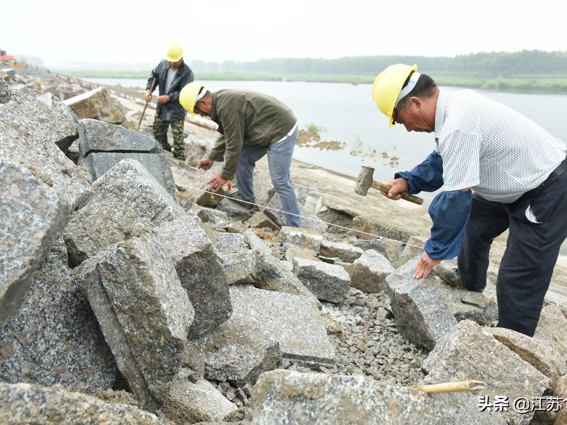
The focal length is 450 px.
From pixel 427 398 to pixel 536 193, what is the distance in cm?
195

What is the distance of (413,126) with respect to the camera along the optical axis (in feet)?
10.6

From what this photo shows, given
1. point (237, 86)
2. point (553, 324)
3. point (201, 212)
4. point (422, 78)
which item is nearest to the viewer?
point (422, 78)

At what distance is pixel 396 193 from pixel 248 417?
7.33ft

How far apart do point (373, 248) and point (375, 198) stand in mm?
4003

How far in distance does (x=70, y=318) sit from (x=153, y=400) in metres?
0.55

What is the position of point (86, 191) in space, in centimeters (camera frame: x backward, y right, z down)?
(-218, -95, -10)

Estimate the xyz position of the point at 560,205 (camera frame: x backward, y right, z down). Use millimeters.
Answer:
(-3098, 1894, -49)

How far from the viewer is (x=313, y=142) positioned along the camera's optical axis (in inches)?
774

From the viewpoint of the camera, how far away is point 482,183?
3194 millimetres

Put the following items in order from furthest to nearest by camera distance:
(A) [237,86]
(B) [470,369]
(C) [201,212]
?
(A) [237,86]
(C) [201,212]
(B) [470,369]

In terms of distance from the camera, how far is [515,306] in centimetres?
340

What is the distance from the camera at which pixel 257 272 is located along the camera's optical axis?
3.62 metres

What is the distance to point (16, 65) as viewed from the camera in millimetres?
24207

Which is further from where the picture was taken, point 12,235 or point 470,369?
point 470,369

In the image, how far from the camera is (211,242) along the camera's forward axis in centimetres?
252

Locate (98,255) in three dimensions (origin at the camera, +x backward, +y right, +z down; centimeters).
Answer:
(-229, -94, 22)

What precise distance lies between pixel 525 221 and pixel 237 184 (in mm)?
3986

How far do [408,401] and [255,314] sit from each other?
1.44m

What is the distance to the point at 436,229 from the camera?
10.6 feet

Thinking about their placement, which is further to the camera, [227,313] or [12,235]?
[227,313]

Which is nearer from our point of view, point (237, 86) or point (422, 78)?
point (422, 78)

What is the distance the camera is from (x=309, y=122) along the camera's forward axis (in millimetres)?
24587
